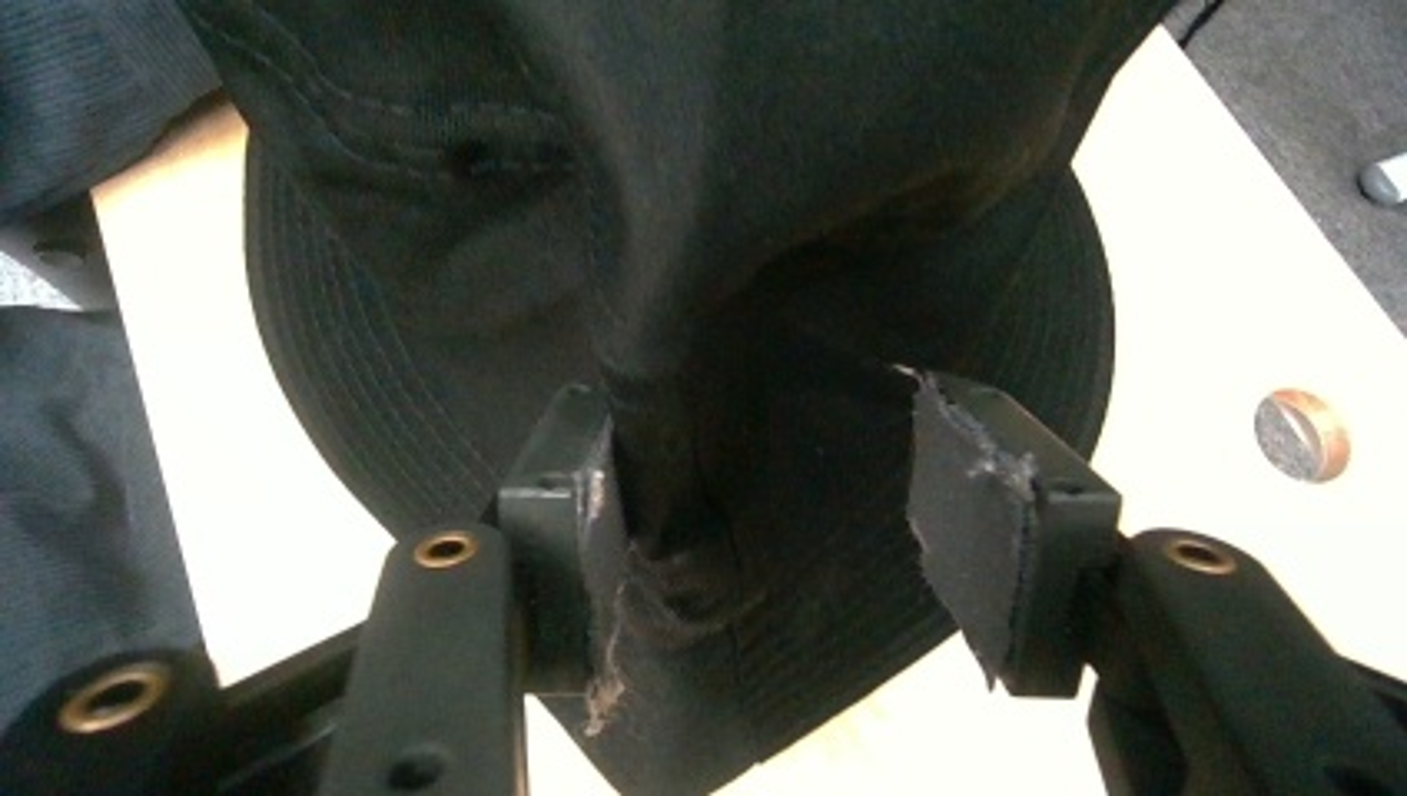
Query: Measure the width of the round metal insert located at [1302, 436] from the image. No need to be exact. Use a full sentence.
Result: The physical width of the round metal insert located at [1302, 436] comes out to 5 centimeters.
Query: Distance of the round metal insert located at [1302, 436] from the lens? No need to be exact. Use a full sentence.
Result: The round metal insert located at [1302, 436] sits 37 centimeters from the camera.
